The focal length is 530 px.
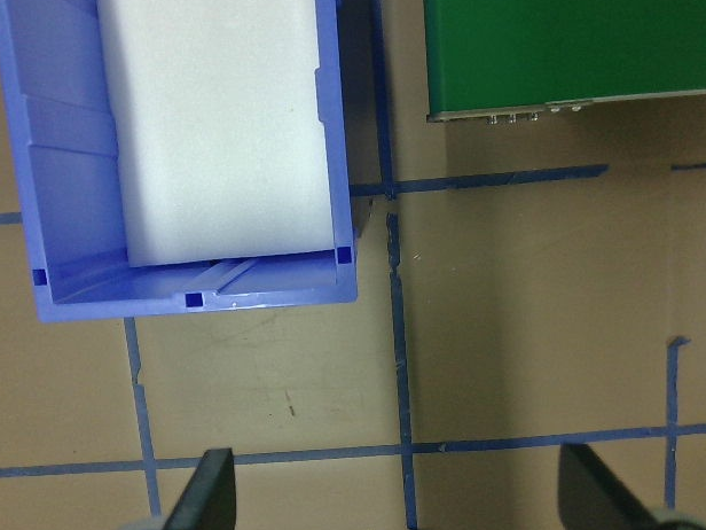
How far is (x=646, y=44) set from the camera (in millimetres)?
359

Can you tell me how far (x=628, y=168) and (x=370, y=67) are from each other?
0.751 ft

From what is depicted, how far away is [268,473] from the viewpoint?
0.495 metres

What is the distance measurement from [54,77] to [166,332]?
22.6cm

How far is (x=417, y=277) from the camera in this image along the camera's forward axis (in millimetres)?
461

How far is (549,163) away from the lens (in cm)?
44.1

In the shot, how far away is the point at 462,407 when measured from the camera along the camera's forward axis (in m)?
0.478

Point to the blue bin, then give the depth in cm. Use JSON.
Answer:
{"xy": [52, 164], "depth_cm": 34.2}

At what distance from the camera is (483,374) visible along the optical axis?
1.550 ft

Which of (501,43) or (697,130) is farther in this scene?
(697,130)

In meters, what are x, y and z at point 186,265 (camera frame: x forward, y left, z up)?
(0.441, 0.139, 0.000)

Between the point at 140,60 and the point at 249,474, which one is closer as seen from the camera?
the point at 140,60

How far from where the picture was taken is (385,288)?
1.520 feet

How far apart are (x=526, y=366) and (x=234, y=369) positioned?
262mm

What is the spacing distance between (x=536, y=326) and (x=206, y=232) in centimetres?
29.2

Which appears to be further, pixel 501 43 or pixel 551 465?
pixel 551 465

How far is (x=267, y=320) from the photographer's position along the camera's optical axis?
47.2cm

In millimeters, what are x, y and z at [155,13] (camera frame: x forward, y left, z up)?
(405, 151, 192)
